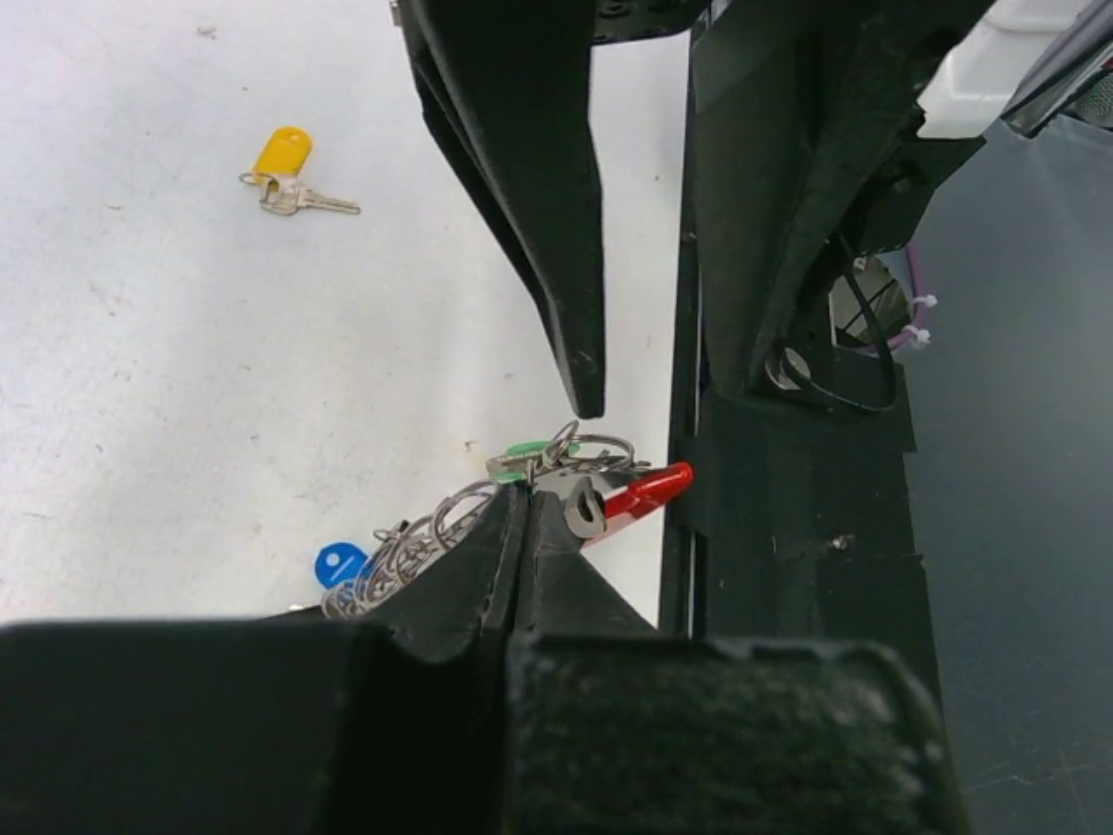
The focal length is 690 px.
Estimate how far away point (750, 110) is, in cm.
11.8
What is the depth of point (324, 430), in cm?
33.1
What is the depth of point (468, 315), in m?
0.379
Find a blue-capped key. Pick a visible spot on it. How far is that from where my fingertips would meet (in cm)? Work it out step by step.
Where the fingertips would meet: at (529, 504), depth ≈ 14.9 cm
Blue-capped key: at (339, 564), depth ≈ 30.5 cm
Forward = object depth - fingertip depth = 30.5 - 14.9 = 15.6 cm
Right of the fingertips ≈ -9.0 cm
Down from the fingertips ≈ 4.5 cm
Straight-line distance = sqrt(forward^2 + right^2 + down^2) = sqrt(15.6^2 + (-9.0)^2 + 4.5^2) = 18.6 cm
